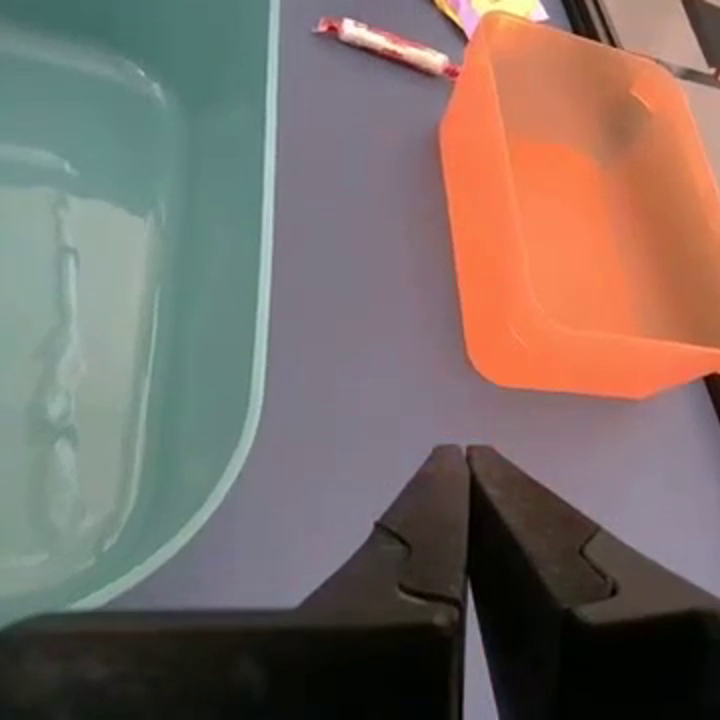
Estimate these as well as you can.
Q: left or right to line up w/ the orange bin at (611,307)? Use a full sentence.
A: Relative to the end effector, the orange bin at (611,307) falls on the right.
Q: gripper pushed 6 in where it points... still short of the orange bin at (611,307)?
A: Yes.
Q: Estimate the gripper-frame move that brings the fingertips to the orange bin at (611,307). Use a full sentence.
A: The fingertips will meet the orange bin at (611,307) after a gripper-frame move of 4.0 in right, 1.6 in down and 9.7 in forward.
